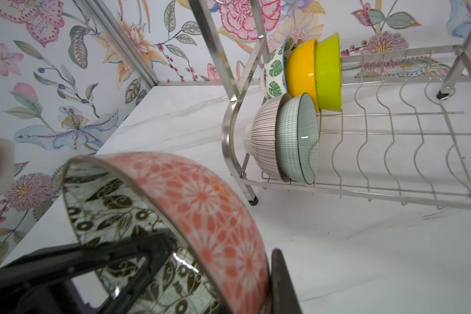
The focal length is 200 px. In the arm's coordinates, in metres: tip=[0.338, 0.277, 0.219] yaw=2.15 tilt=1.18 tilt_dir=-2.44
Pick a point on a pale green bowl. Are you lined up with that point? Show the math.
Pale green bowl: pixel (297, 139)
Going straight down, the gripper lands at: (298, 301)
Gap right in the image ≈ 0.032 m
Gap up in the image ≈ 0.124 m
Image right, in the arm's axes = (cos(yaw), sin(yaw)) = (cos(2.15), sin(2.15)) = (-0.547, 0.837)
Image up, in the arm's axes = (-sin(yaw), cos(yaw)) = (-0.837, -0.547)
Move = gap right * image right + gap up * image up = 0.032 * (-0.547, 0.837) + 0.124 * (-0.837, -0.547) = (-0.121, -0.041) m
New position = tip + move = (0.338, 0.277) + (-0.121, -0.041) = (0.217, 0.236) m
Length of the move = sqrt((-0.121)^2 + (-0.041)^2) = 0.128 m
Lined up (within 0.02 m)? 0.128 >= 0.02, so no
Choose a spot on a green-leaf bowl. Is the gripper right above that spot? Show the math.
Green-leaf bowl: pixel (273, 72)
Going straight down, the gripper lands at: (298, 301)
Gap right in the image ≈ 0.016 m, ignoring height (the point only appears left of the landing spot because of the viewpoint)
Gap up in the image ≈ 0.255 m
Image right, in the arm's axes = (cos(yaw), sin(yaw)) = (cos(2.15), sin(2.15)) = (-0.547, 0.837)
Image up, in the arm's axes = (-sin(yaw), cos(yaw)) = (-0.837, -0.547)
Move = gap right * image right + gap up * image up = 0.016 * (-0.547, 0.837) + 0.255 * (-0.837, -0.547) = (-0.222, -0.126) m
New position = tip + move = (0.338, 0.277) + (-0.222, -0.126) = (0.116, 0.151) m
Length of the move = sqrt((-0.222)^2 + (-0.126)^2) = 0.255 m
Lined up (within 0.02 m)? 0.255 >= 0.02, so no
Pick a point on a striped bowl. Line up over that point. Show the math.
Striped bowl: pixel (263, 133)
Going straight down, the gripper lands at: (298, 301)
Gap right in the image ≈ -0.004 m
Gap up in the image ≈ 0.141 m
Image right, in the arm's axes = (cos(yaw), sin(yaw)) = (cos(2.15), sin(2.15)) = (-0.547, 0.837)
Image up, in the arm's axes = (-sin(yaw), cos(yaw)) = (-0.837, -0.547)
Move = gap right * image right + gap up * image up = -0.004 * (-0.547, 0.837) + 0.141 * (-0.837, -0.547) = (-0.116, -0.080) m
New position = tip + move = (0.338, 0.277) + (-0.116, -0.080) = (0.222, 0.197) m
Length of the move = sqrt((-0.116)^2 + (-0.080)^2) = 0.141 m
Lined up already (within 0.02 m)? 0.141 >= 0.02, so no
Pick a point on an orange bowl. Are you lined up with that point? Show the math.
Orange bowl: pixel (301, 66)
Going straight down, the gripper lands at: (298, 301)
Gap right in the image ≈ 0.058 m
Gap up in the image ≈ 0.250 m
Image right, in the arm's axes = (cos(yaw), sin(yaw)) = (cos(2.15), sin(2.15)) = (-0.547, 0.837)
Image up, in the arm's axes = (-sin(yaw), cos(yaw)) = (-0.837, -0.547)
Move = gap right * image right + gap up * image up = 0.058 * (-0.547, 0.837) + 0.250 * (-0.837, -0.547) = (-0.241, -0.088) m
New position = tip + move = (0.338, 0.277) + (-0.241, -0.088) = (0.097, 0.189) m
Length of the move = sqrt((-0.241)^2 + (-0.088)^2) = 0.257 m
Lined up (within 0.02 m)? 0.257 >= 0.02, so no
